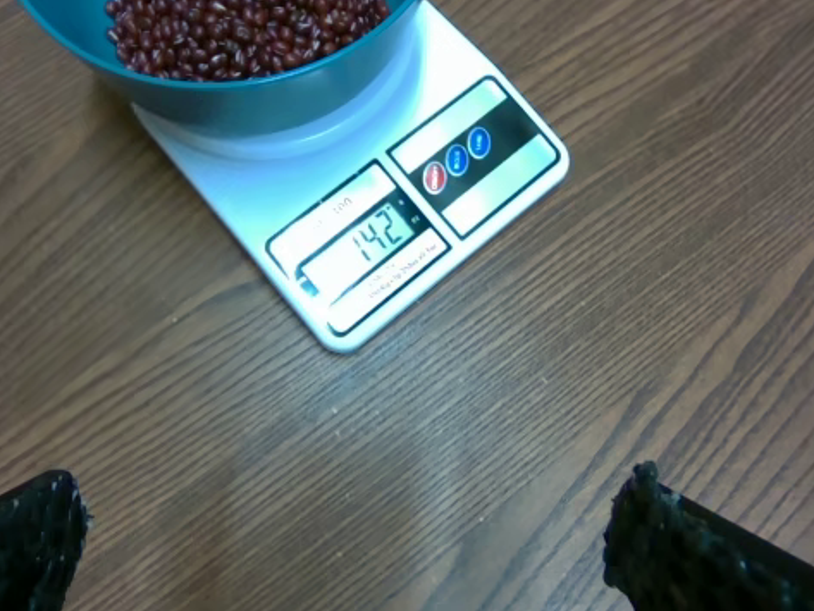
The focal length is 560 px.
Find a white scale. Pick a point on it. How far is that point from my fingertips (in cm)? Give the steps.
Where the fingertips would meet: pixel (351, 504), depth ~ 9.5 cm
White scale: pixel (360, 198), depth ~ 26.0 cm
Forward = object depth - fingertip depth = 26.0 - 9.5 = 16.5 cm
Right of the fingertips ~ 0.3 cm
Down from the fingertips ~ -8.4 cm
Distance = sqrt(forward**2 + right**2 + down**2) = sqrt(16.5**2 + 0.3**2 + (-8.4)**2) = 18.5 cm
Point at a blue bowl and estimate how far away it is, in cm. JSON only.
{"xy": [257, 105], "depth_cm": 19.8}
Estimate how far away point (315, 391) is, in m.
0.258
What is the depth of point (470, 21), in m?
0.308
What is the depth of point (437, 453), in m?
0.251
